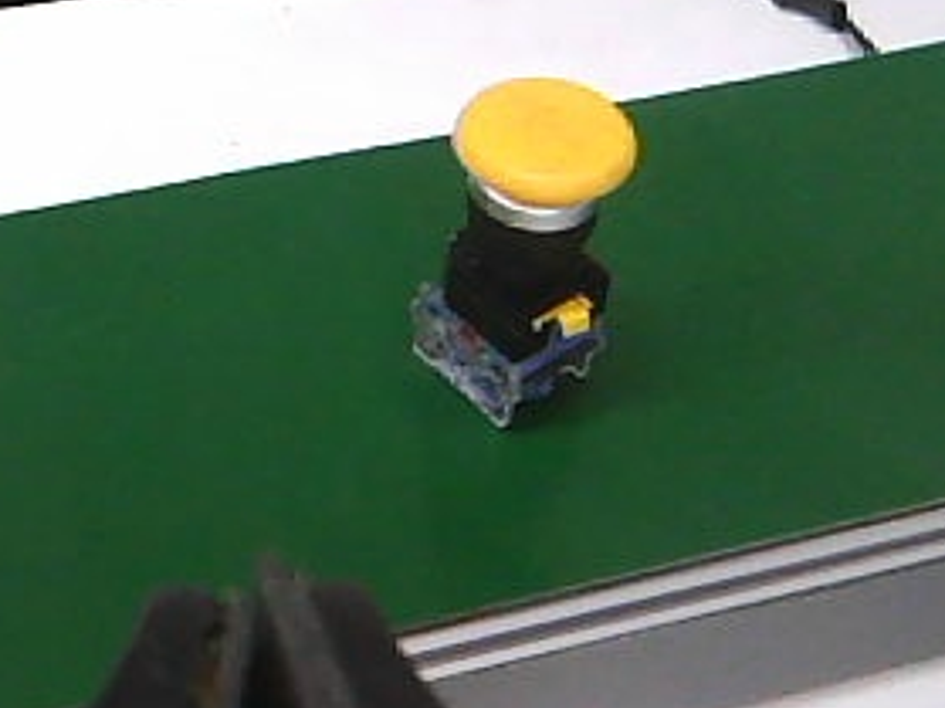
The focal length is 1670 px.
[request] 25 millimetres wide hole, the yellow button at column 553, row 143 pass or not
[A] No
[B] Yes
[reply] [A] No
[request] What depth does the camera see the yellow button at column 553, row 143 at?
[A] 337 millimetres
[B] 725 millimetres
[reply] [A] 337 millimetres
